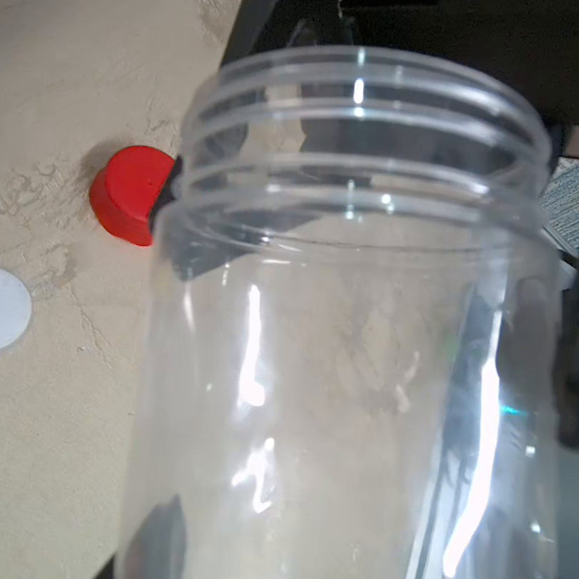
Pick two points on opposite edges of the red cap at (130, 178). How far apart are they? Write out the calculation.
Real size: about 7.0 cm
Edges: (115, 237), (140, 145)
Size in the image = sqrt((140 - 115)^2 + (237 - 145)^2) = 95 px
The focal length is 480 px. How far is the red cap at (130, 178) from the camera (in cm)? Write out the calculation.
Distance = focal length * real size / size in the image = 480 * 7.0 / 95 = 35.4 cm
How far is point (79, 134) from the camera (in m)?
0.376
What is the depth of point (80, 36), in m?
0.407
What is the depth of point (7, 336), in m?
0.296
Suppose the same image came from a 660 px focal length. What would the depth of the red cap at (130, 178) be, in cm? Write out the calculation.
Distance = focal length * real size / size in the image = 660 * 7.0 / 95 = 48.6 cm
